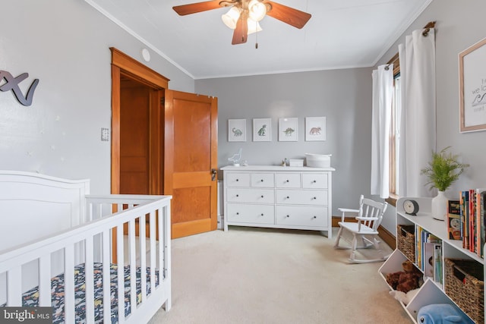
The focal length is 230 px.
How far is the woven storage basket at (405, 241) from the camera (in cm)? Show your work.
Endpoints: (412, 224), (412, 262)
Actual span ≈ 29.3 cm
Span in pixels = 262 - 224 = 38 px
Distance = focal length × actual span / span in pixels = 230 × 29.3 / 38 = 177.3 cm
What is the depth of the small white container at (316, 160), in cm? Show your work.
Endpoints: (305, 160), (330, 161)
Actual span ≈ 35.5 cm
Span in pixels = √((330 - 305)² + (161 - 160)²) = 25 px
Distance = focal length × actual span / span in pixels = 230 × 35.5 / 25 = 326.6 cm
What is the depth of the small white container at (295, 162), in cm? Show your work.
Endpoints: (288, 162), (303, 162)
Actual span ≈ 22.6 cm
Span in pixels = 303 - 288 = 15 px
Distance = focal length × actual span / span in pixels = 230 × 22.6 / 15 = 346.5 cm
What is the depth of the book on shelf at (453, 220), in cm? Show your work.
Endpoints: (453, 200), (453, 240)
Actual span ≈ 21.9 cm
Span in pixels = 240 - 200 = 40 px
Distance = focal length × actual span / span in pixels = 230 × 21.9 / 40 = 125.9 cm
